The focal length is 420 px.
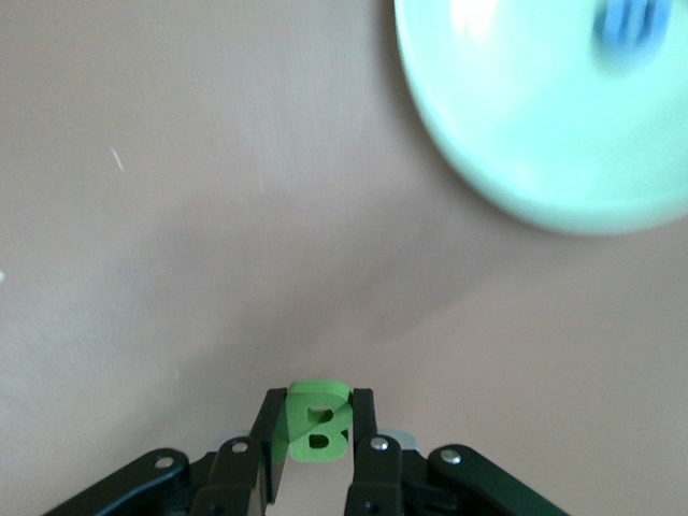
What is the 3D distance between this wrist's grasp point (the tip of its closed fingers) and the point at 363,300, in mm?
69

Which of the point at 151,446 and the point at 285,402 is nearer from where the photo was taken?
the point at 285,402

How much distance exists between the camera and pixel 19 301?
8.02 inches

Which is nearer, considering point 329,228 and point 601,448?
point 329,228

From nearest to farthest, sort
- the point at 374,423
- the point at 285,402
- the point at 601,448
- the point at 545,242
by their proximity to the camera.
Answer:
the point at 374,423 → the point at 285,402 → the point at 545,242 → the point at 601,448

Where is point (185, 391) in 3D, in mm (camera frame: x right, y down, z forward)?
(-86, 70, 221)

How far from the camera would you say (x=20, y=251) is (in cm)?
19.9

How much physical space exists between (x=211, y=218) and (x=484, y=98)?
0.143 m

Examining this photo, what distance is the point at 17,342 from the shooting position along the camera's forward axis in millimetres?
208

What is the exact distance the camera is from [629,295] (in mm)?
228

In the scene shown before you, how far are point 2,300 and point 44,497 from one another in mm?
113

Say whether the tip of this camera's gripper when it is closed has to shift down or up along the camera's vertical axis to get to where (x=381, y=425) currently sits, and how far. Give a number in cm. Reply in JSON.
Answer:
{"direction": "down", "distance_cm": 3.4}

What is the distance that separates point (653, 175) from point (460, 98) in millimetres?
106

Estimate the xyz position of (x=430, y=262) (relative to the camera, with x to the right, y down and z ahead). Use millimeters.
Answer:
(43, 2, 216)

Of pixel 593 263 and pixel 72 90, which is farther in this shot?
pixel 593 263

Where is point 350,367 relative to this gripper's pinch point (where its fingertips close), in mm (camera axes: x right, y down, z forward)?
(13, -2, 61)

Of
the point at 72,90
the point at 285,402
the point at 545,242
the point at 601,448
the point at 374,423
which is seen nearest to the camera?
the point at 374,423

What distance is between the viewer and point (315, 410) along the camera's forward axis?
15.3 cm

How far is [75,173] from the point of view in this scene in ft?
0.634

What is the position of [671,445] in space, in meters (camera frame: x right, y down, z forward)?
(0.198, 0.114, 0.252)

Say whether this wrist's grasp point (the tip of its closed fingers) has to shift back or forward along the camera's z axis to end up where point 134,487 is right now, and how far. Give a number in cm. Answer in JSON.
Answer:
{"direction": "back", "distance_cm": 6.6}

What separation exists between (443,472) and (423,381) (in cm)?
12.9

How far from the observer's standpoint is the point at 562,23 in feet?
0.634

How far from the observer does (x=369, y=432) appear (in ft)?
0.408

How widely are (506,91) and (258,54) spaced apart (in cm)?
11.8

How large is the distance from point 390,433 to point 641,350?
5.96 inches

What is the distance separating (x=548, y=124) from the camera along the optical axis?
20.2cm
